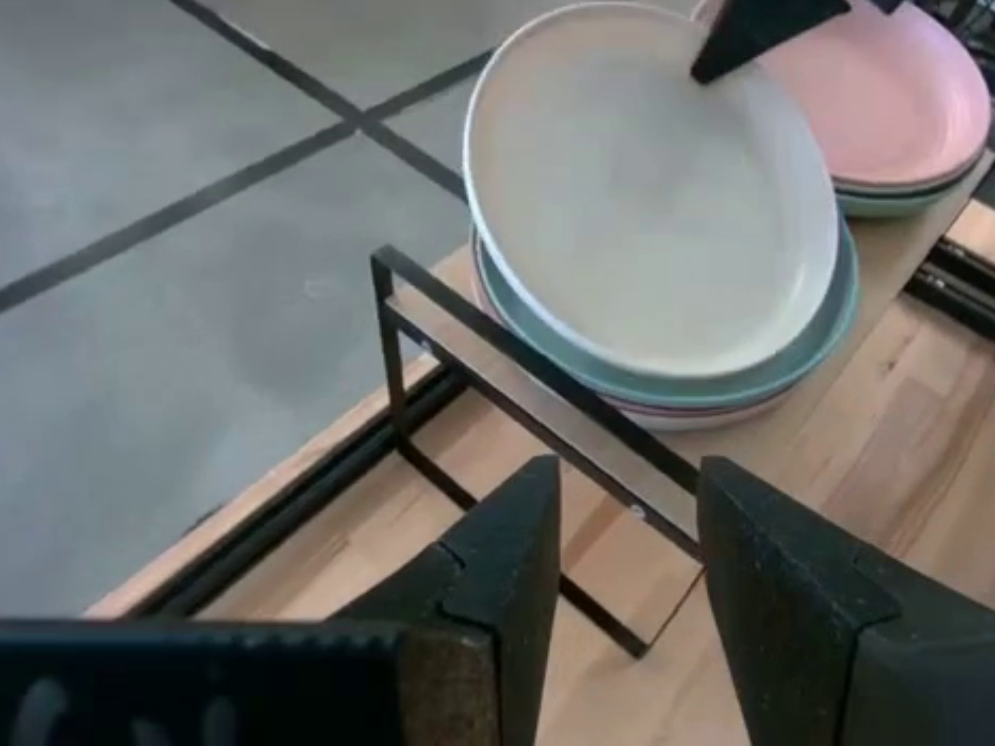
Operator: I need the approach-axis distance from the fingertips to the pale blue-green plate located at <744, 386>. [metres] Tell me briefly.
Robot: Something like 0.178 metres.
Operator: Does reaching the pale blue-green plate located at <744, 386> mean moving the hand left or right? Tell me briefly.
Robot: Right, I think.
